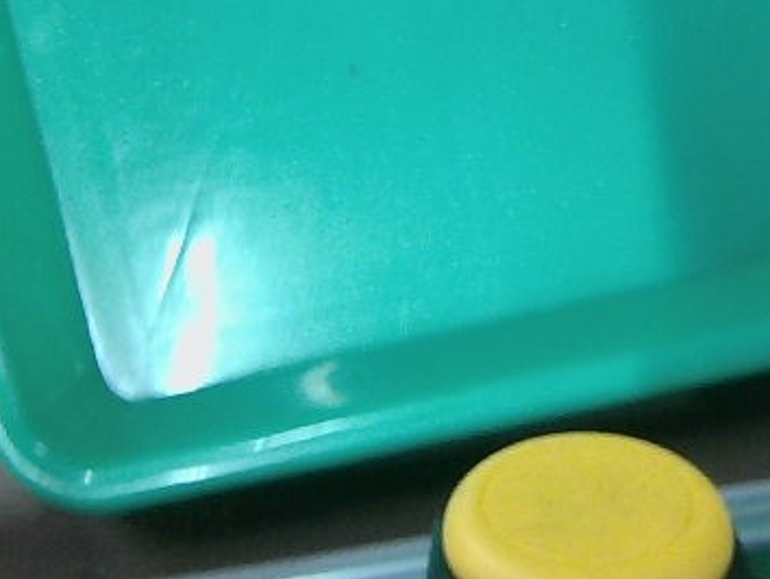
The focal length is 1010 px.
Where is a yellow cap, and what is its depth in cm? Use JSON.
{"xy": [592, 536], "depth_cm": 13.5}
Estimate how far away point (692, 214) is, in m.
0.255
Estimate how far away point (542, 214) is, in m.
0.256
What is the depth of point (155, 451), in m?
0.247
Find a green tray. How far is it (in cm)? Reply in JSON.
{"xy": [399, 72], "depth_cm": 25.4}
